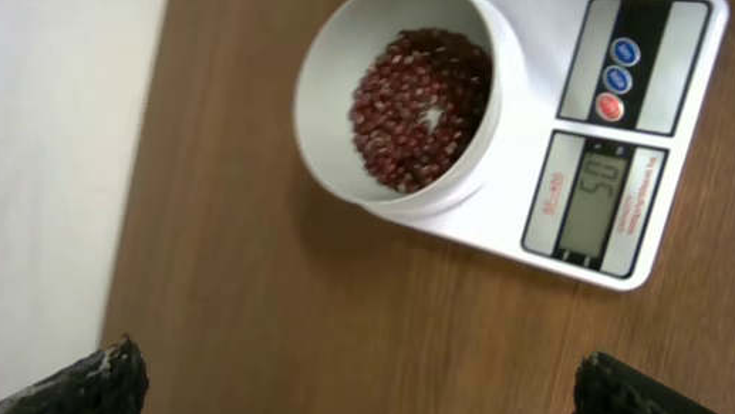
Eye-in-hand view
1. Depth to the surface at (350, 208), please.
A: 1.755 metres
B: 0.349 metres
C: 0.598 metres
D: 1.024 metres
B
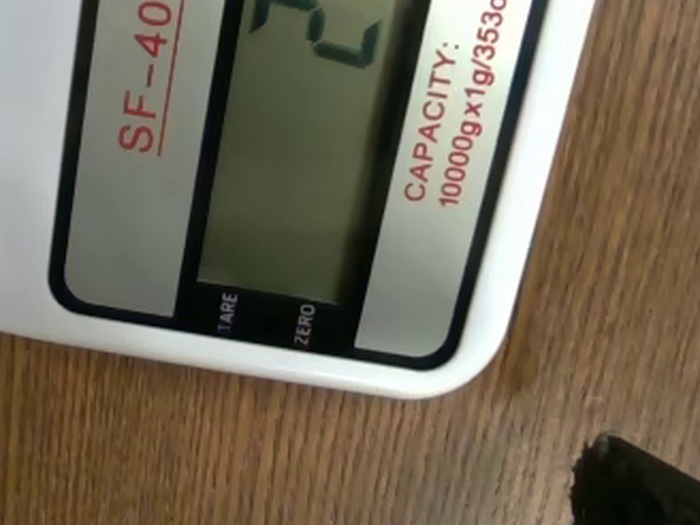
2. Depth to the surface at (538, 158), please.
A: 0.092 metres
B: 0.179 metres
A
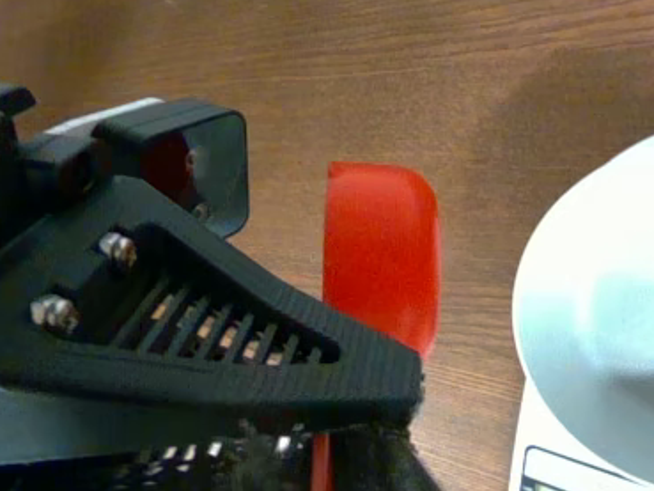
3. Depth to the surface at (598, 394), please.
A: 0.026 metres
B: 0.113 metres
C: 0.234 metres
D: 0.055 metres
C
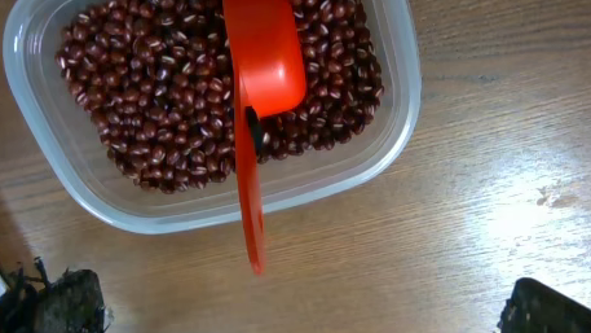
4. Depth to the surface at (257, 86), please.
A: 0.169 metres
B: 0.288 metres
A
